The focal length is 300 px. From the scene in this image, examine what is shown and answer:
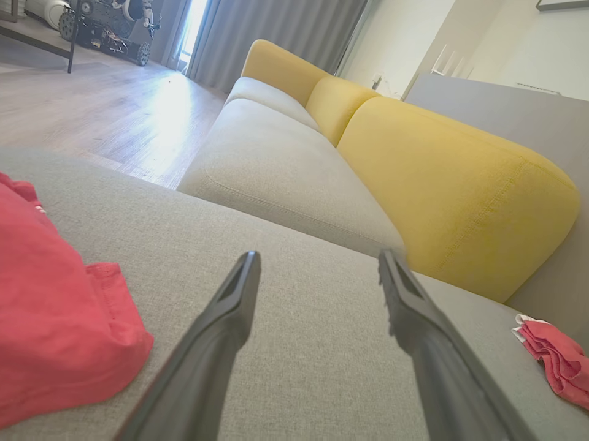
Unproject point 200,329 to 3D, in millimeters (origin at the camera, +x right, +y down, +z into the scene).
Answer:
(-23, 27, 73)

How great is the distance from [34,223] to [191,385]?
210 millimetres

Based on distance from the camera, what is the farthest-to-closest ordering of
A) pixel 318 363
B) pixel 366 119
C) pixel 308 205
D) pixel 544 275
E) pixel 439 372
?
pixel 366 119, pixel 544 275, pixel 308 205, pixel 318 363, pixel 439 372

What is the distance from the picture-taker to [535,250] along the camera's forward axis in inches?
27.01

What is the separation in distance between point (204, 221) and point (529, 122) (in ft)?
3.576

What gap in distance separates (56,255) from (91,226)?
0.103 m

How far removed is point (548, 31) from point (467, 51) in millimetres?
465

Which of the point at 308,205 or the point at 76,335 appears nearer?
the point at 76,335

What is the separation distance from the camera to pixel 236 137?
0.836m

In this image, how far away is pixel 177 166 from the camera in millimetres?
1361

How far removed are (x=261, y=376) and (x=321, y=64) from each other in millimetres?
3706

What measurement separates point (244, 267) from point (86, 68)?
2.576 meters

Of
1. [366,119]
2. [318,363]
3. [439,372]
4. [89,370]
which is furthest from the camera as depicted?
[366,119]

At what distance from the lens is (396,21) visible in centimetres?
225.4

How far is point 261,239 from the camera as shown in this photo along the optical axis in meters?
0.401

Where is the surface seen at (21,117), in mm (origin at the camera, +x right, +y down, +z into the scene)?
(-1007, -380, 1149)

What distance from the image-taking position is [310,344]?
26.6 cm

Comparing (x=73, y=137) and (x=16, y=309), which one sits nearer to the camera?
(x=16, y=309)

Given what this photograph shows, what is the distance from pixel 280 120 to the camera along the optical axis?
128.5 cm

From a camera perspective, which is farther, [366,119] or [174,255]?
[366,119]

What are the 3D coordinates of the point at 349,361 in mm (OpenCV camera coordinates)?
(50, 130, 266)

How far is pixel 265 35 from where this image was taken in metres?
3.236

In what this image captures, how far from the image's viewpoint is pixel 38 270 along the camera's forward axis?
0.186 meters
